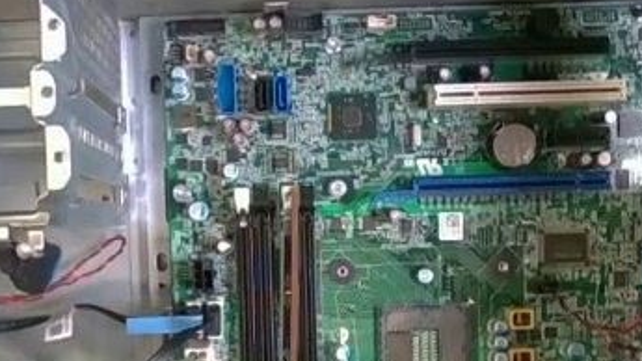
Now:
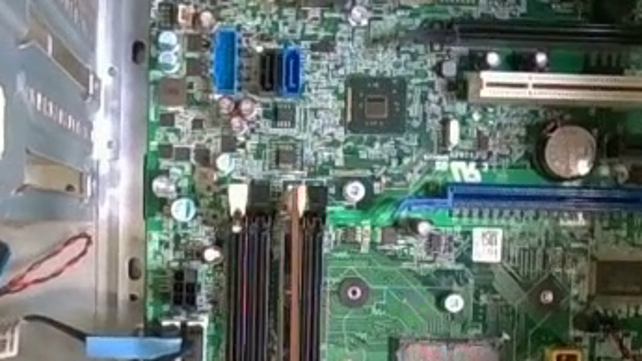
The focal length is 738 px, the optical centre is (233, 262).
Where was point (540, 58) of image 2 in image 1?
[483, 70]
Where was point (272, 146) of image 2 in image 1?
[268, 154]
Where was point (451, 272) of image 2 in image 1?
[422, 250]
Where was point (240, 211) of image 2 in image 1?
[245, 209]
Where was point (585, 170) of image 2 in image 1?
[528, 159]
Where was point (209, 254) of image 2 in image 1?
[222, 246]
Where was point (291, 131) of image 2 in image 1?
[283, 141]
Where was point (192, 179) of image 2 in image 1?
[205, 186]
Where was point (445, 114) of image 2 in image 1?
[410, 120]
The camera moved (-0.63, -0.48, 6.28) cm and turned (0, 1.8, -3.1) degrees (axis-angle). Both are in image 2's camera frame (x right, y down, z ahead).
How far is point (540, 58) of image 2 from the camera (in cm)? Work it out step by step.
In image 1: (483, 70)
Lens distortion: small
Without the rotation = (483, 70) rotated by (0, -1.8, 3.1) degrees = (467, 85)
Shift in x = 467 − 540 = -73 px
Pixels from centre = 467 − 233 = 234 px
Depth = (focal length × move right − pixels from centre × move ahead) / shift = (738 × (-0.63) − 234 × 6.28) / (-73) = (-464.94 − 1469.52) / (-73) = -1934.46 / (-73) = 26.5 cm
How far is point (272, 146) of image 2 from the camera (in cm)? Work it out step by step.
In image 1: (268, 154)
Lens distortion: small
Without the rotation = (268, 154) rotated by (0, -1.8, 3.1) degrees = (251, 156)
Shift in x = 251 − 272 = -21 px
Pixels from centre = 251 − 233 = 18 px
Depth = (focal length × move right − pixels from centre × move ahead) / shift = (738 × (-0.63) − 18 × 6.28) / (-21) = (-464.94 − 113.04) / (-21) = -577.98 / (-21) = 27.5 cm
